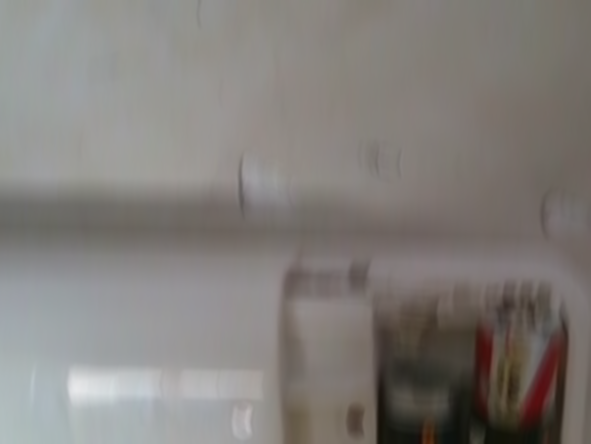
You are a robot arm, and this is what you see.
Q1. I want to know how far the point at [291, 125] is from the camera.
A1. Around 3.7 inches.

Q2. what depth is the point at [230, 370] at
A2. Around 3.3 inches.

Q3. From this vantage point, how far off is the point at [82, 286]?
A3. Around 3.6 inches.

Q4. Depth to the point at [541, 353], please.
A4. Around 3.1 inches.

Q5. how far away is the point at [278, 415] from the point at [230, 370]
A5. Around 0.3 inches.

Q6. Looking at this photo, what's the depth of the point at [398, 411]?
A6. Around 3.3 inches.

